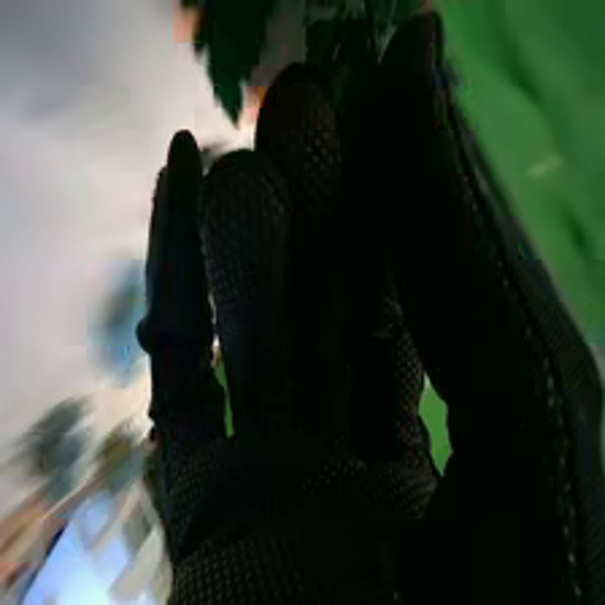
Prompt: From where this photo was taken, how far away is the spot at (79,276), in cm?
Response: 16.0

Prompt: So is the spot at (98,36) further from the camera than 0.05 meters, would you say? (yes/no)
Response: yes

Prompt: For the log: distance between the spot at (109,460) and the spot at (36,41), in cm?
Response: 28.4

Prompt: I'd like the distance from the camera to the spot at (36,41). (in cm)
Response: 9.3

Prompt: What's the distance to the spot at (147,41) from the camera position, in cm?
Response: 12.1

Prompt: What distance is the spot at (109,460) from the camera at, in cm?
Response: 31.1

